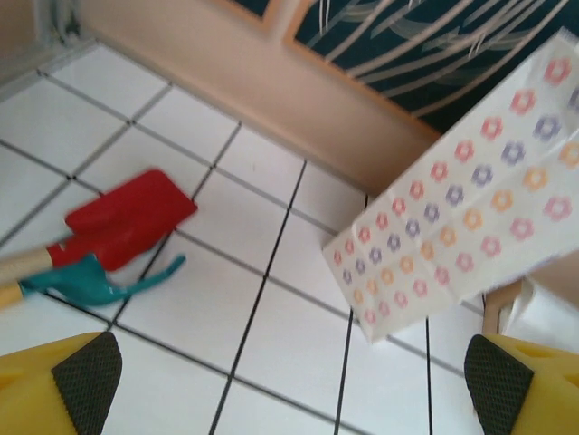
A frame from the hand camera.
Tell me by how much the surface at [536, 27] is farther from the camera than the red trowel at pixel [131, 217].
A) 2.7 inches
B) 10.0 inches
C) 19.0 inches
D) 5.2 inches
A
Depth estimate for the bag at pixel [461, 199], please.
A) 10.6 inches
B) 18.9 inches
A
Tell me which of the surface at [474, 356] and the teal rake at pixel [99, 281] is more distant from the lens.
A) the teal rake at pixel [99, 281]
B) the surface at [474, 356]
A
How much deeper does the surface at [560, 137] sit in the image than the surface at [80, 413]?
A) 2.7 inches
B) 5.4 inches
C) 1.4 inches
B
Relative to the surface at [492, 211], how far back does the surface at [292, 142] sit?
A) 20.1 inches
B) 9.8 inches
B
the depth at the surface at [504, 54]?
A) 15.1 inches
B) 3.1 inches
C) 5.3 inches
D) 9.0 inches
A
